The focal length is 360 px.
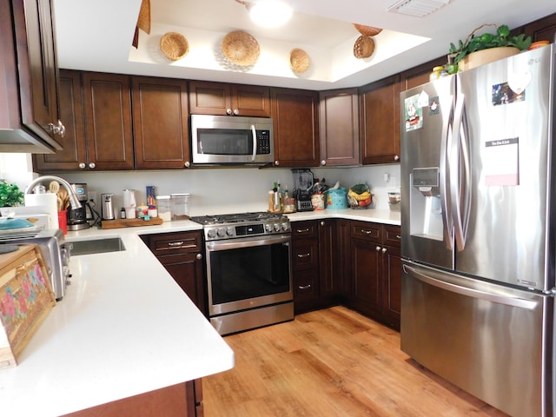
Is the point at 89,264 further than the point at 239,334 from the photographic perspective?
No

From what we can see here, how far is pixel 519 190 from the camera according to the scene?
5.31ft

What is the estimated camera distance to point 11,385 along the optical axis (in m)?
0.63

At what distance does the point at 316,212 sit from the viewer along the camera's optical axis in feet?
11.6

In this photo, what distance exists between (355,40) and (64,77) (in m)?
2.28

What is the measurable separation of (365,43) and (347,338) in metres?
2.28

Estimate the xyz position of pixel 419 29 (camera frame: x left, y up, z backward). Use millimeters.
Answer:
(-837, 1058, -2146)

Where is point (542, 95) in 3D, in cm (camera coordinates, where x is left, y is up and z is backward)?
(-111, 47, -152)

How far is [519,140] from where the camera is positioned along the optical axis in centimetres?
161

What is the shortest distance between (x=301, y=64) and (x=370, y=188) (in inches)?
55.4

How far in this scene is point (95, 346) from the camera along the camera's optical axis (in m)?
0.78

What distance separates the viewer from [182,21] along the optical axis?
2.65m

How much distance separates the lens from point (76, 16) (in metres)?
1.82

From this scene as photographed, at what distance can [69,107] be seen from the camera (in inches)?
106

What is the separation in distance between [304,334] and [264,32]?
243 centimetres

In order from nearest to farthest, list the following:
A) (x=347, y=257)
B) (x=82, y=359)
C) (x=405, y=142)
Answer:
1. (x=82, y=359)
2. (x=405, y=142)
3. (x=347, y=257)

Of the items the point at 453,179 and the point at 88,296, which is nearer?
the point at 88,296

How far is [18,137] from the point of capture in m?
1.04

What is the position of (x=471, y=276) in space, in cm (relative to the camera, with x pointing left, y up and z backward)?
(-100, -35, -188)

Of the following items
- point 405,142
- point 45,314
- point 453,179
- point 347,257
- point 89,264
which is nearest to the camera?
point 45,314

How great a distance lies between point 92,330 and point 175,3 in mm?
2238

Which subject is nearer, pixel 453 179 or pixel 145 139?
pixel 453 179

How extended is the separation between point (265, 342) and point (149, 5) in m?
2.43
